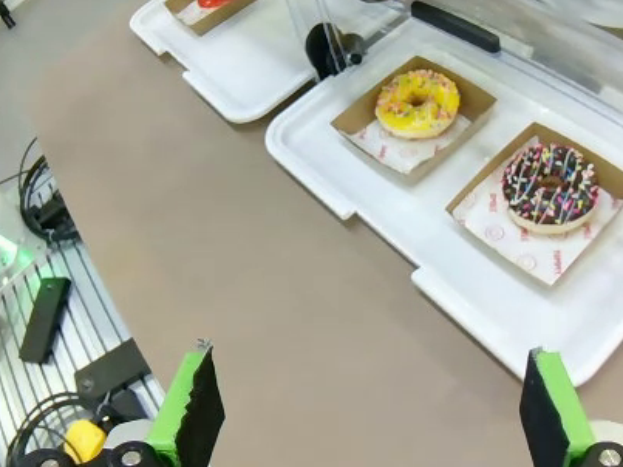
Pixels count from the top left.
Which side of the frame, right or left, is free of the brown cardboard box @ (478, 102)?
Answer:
Left
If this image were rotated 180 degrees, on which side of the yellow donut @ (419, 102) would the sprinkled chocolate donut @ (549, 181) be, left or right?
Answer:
Left
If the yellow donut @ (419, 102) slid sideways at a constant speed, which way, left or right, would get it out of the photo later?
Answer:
Left
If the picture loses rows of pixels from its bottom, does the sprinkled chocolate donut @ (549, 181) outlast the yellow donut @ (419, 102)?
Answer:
No
